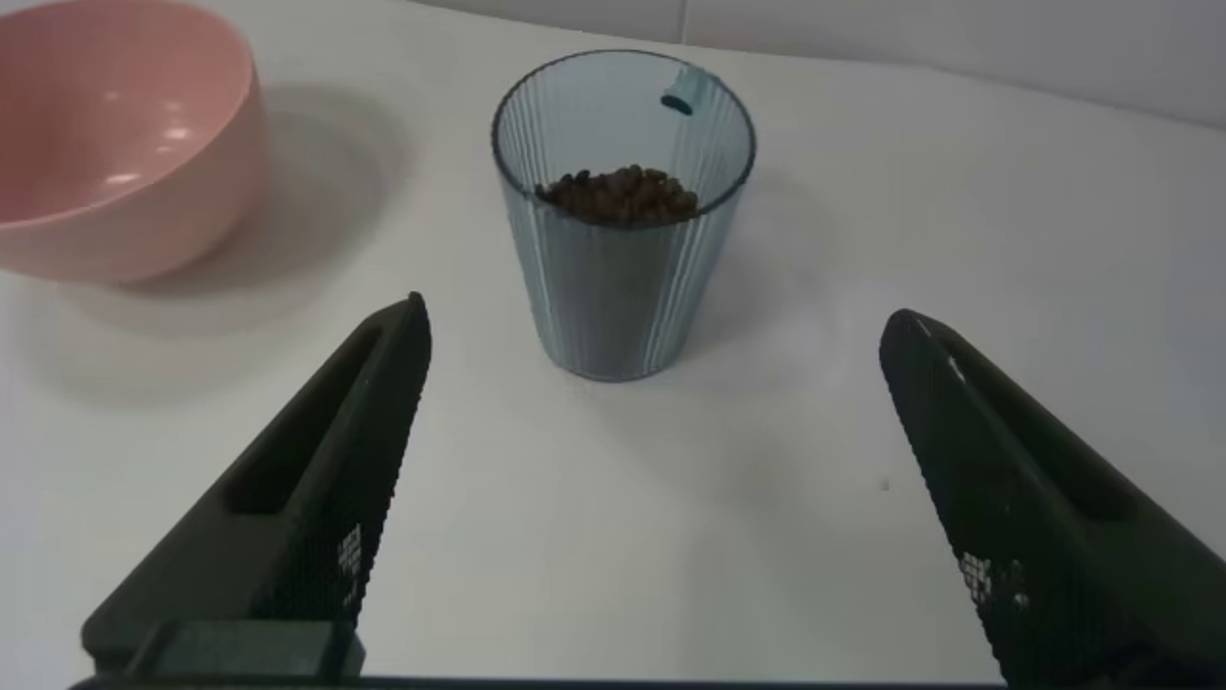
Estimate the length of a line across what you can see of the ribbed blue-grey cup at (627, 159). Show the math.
True size: about 12.2 cm
Endpoints: (602, 52), (674, 358)
Size in the image = sqrt((674 - 602)^2 + (358 - 52)^2) = 314 px
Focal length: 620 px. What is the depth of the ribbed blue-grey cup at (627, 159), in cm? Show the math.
Distance = focal length * true size / size in the image = 620 * 12.2 / 314 = 24.1 cm
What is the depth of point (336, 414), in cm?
9.1
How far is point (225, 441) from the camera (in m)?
0.250
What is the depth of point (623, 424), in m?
0.262
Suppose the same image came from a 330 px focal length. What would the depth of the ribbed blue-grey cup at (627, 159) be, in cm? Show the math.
Distance = focal length * true size / size in the image = 330 * 12.2 / 314 = 12.8 cm
